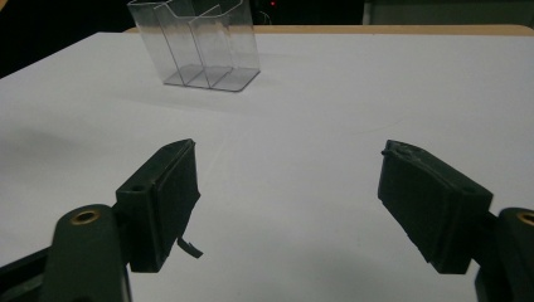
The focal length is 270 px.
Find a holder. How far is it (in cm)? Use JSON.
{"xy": [200, 44], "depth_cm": 29.3}
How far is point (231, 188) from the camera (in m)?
0.212
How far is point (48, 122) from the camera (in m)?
0.339
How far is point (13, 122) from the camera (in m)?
0.354
